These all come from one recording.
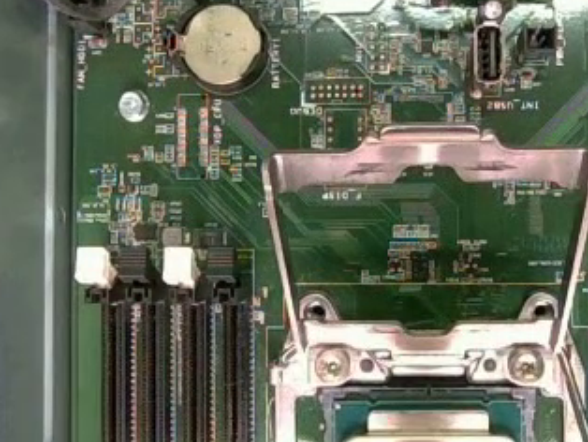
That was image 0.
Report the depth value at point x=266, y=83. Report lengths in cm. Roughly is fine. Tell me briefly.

That's 19 centimeters.

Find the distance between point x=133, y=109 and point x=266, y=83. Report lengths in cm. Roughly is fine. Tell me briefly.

About 3 centimeters.

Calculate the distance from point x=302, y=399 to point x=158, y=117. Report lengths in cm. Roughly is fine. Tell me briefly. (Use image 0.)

8 centimeters

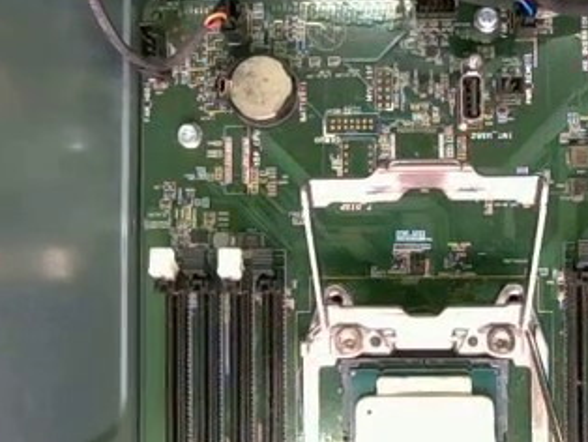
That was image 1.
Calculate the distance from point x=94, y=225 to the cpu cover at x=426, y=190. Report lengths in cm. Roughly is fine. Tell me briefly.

Looks like 10 centimeters.

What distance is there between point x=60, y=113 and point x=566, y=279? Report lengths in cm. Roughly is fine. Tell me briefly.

Roughly 15 centimeters in a straight line.

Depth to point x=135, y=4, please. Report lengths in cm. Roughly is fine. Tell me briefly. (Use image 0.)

The depth is 20 centimeters.

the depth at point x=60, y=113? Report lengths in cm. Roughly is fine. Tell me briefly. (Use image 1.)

I'd say 20 centimeters.

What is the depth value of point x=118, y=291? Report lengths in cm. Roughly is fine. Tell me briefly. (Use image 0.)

Somewhere near 19 centimeters.

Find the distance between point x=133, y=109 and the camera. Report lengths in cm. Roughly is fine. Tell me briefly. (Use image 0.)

Around 19 centimeters.

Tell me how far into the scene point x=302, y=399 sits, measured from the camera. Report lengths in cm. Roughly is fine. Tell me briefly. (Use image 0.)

It's 18 centimeters away.

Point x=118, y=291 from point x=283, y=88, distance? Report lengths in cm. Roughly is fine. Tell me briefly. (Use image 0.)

About 6 centimeters apart.

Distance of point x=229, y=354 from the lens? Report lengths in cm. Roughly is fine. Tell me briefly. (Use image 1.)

Roughly 23 centimeters.

